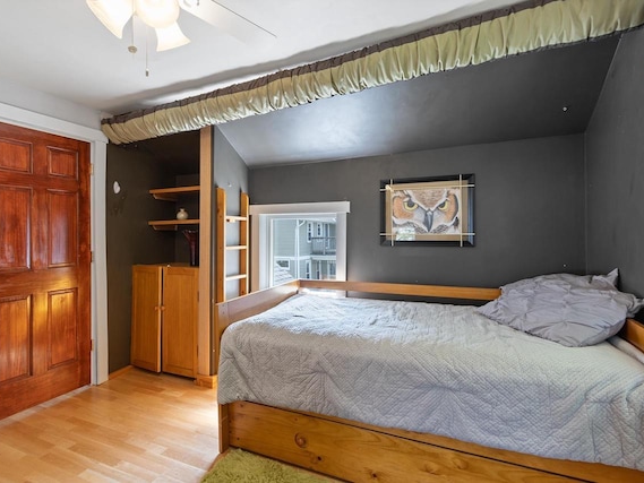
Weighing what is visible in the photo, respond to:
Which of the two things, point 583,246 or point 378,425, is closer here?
point 378,425

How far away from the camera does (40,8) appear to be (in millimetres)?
1454

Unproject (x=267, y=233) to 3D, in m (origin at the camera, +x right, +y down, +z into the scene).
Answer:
(-0.56, -0.08, 3.32)

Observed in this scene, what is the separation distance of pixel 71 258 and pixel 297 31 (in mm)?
2396

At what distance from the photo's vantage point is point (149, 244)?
3176 mm

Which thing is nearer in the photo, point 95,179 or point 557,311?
point 557,311

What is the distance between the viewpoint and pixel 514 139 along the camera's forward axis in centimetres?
243

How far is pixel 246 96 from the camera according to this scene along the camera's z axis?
2.09 m

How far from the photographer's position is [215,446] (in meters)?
1.89

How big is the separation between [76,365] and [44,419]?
480mm

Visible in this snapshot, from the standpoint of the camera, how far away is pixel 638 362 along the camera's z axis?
4.35 feet

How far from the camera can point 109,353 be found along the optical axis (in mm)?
2775

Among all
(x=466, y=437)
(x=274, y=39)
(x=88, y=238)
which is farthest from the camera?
(x=88, y=238)

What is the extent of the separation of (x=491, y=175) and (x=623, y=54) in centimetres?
96

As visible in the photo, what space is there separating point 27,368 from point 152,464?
134 centimetres

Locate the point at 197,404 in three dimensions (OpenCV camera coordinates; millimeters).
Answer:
(-923, 1203, 2378)

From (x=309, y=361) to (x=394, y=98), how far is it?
1.77 meters

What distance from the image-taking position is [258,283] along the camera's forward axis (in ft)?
10.6

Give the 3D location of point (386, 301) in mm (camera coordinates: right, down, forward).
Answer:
(504, 474, 2605)

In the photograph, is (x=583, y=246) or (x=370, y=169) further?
(x=370, y=169)

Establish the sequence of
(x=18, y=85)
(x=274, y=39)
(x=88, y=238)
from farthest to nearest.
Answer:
(x=88, y=238)
(x=18, y=85)
(x=274, y=39)

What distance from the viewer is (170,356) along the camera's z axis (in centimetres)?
280

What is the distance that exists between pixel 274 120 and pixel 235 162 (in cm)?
63
